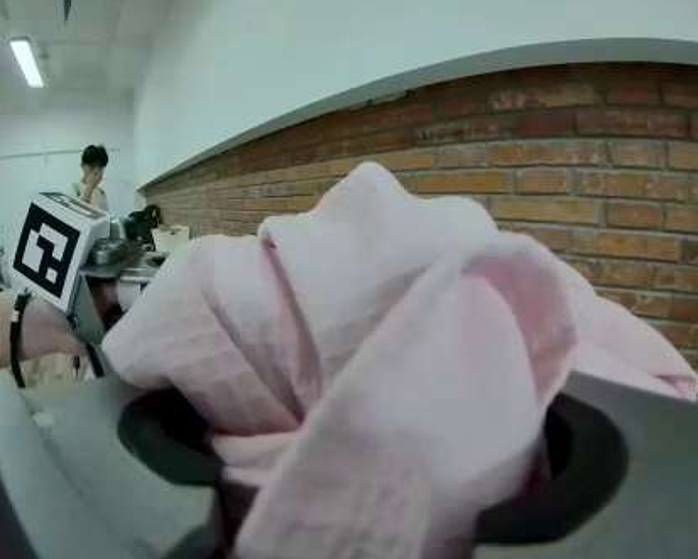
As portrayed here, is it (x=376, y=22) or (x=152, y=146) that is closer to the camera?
(x=376, y=22)

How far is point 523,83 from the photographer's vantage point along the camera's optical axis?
360 mm

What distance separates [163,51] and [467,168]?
2590 mm

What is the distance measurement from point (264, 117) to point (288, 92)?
141 millimetres

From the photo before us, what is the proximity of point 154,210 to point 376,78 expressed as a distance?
341.4 cm

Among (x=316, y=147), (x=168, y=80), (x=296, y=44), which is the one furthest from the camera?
(x=168, y=80)

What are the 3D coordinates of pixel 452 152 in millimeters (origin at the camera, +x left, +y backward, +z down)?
(-238, -513, -285)

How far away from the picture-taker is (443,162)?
533mm

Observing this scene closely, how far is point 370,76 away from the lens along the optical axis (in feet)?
1.438

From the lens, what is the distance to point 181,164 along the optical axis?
54.88 inches

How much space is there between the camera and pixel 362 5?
0.377 metres

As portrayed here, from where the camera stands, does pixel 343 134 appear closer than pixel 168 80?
Yes

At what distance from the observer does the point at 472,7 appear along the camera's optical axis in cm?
26.4

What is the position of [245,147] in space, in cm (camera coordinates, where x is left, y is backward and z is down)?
(49.3, -105.2, -60.3)

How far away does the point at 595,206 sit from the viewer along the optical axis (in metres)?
0.362

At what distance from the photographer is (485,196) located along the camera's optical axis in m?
0.499

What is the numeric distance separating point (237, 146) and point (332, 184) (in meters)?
0.687
